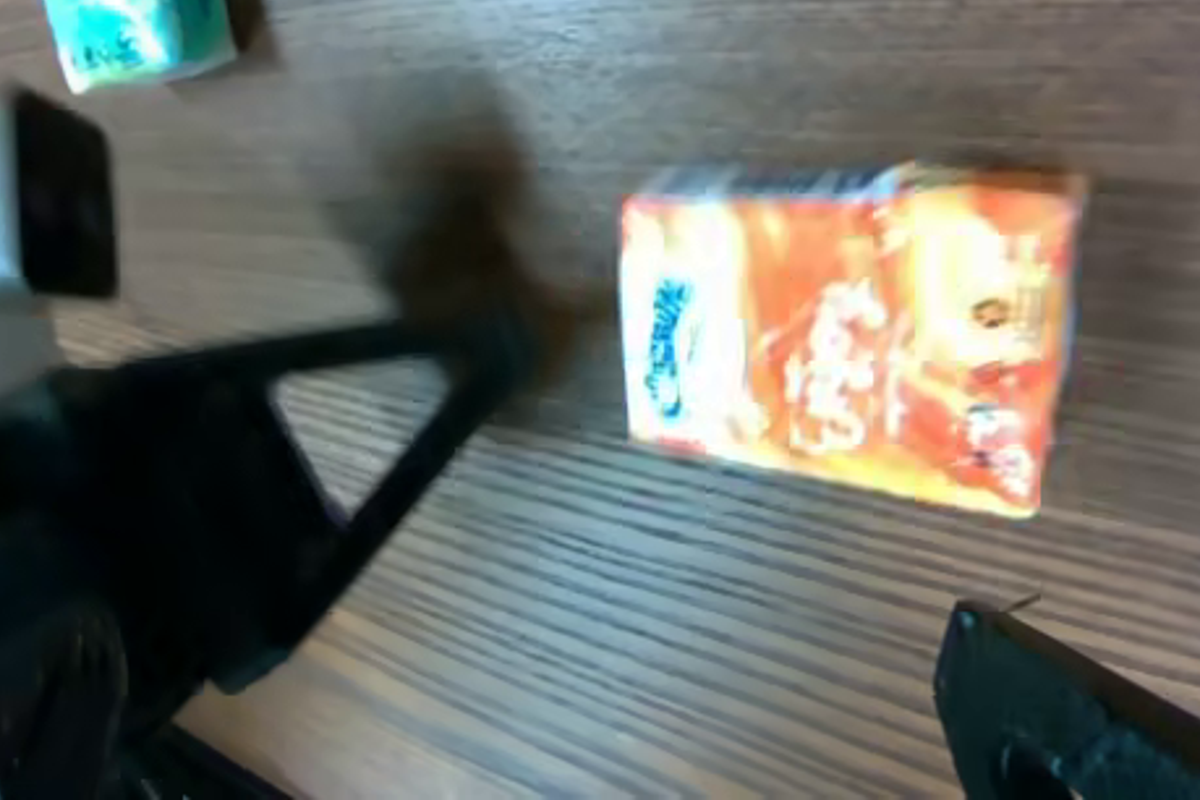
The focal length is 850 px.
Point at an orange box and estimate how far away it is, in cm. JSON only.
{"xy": [850, 369], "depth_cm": 14.0}
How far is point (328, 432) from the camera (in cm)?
27.9
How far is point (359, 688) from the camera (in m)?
0.322
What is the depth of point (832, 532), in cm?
18.7
